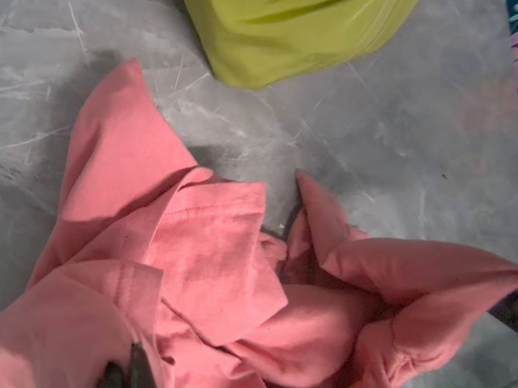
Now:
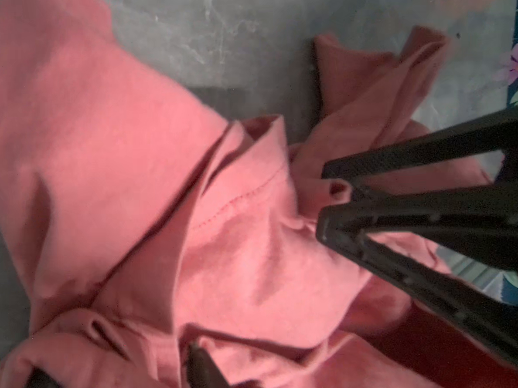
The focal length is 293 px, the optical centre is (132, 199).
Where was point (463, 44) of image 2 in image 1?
[454, 181]
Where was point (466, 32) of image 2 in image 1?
[456, 170]
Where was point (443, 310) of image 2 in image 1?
moved
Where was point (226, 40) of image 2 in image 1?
hidden
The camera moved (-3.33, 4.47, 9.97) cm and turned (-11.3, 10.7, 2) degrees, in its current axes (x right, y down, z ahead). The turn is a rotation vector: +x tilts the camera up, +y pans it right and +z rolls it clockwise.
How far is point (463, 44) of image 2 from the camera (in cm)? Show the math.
Match in image 1: (454, 181)
Lens distortion: small, but non-square pixels can throw off triangulation
Depth ≈ 31.1 cm
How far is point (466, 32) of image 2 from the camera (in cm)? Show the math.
Match in image 1: (456, 170)
Lens distortion: small, but non-square pixels can throw off triangulation
Depth ≈ 31.2 cm
